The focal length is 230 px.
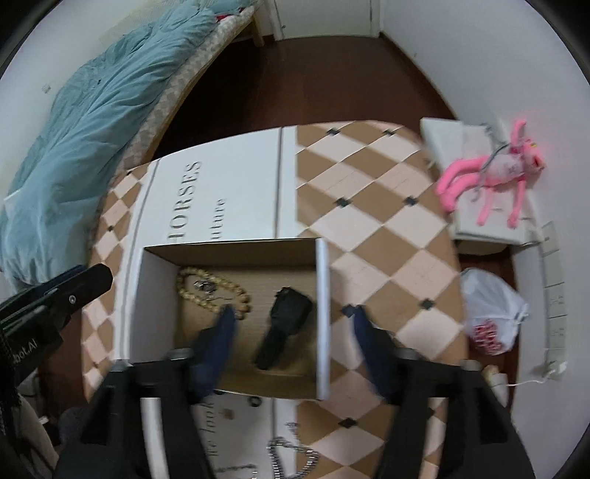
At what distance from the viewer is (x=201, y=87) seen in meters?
1.21

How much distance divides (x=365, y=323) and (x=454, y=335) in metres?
0.17

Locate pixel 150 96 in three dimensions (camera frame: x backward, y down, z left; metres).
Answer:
(-0.404, -0.405, 0.374)

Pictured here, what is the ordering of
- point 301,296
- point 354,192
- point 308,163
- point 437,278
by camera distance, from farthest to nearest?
point 308,163 → point 354,192 → point 437,278 → point 301,296

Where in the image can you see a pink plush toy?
(494, 173)

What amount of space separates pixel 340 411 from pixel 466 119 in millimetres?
1123

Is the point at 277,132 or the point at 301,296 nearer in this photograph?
the point at 301,296

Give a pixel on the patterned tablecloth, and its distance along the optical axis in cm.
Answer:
(387, 236), 23.2 cm

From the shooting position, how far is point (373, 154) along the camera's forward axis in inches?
10.63

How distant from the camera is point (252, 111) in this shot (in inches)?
39.48

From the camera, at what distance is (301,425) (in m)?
0.18

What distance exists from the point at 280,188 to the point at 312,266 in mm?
108

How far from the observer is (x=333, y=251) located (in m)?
0.24

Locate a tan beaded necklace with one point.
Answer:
(212, 291)

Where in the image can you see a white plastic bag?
(494,313)

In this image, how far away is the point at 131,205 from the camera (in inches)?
12.29

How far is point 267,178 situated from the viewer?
0.28m

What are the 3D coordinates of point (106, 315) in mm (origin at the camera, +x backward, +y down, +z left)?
(-254, 101, 291)

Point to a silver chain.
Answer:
(291, 457)

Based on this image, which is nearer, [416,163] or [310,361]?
[310,361]

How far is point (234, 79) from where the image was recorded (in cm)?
117.3

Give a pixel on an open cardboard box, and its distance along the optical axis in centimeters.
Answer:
(229, 246), 18.6 centimeters

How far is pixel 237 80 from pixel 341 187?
1.44 m
